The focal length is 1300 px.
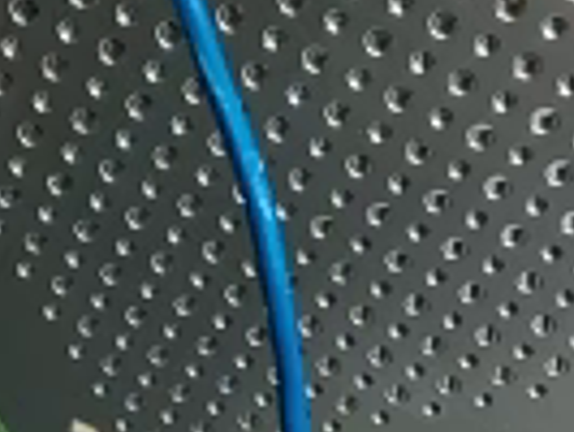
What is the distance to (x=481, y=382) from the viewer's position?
18.31 inches

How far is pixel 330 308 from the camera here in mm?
455

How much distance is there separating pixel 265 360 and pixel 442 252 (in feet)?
0.275

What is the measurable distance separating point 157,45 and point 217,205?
0.197ft

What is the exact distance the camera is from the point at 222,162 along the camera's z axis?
42.2 centimetres

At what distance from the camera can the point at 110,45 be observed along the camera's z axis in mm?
408

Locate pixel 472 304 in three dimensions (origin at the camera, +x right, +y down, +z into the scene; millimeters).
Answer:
(64, 30, 444)

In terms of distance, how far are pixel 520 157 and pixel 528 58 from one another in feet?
0.114

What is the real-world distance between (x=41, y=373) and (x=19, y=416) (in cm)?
2.8

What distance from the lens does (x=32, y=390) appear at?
50.0 cm

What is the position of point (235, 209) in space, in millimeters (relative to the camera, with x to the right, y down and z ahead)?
(-17, -2, 434)

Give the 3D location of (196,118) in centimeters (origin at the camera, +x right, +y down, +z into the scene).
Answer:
(-2.8, -3.0, 41.4)

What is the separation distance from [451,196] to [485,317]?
0.052m

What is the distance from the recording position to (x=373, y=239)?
1.421ft

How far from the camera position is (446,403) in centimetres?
47.4

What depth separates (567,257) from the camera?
1.400 ft

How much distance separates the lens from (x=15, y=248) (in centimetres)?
45.7
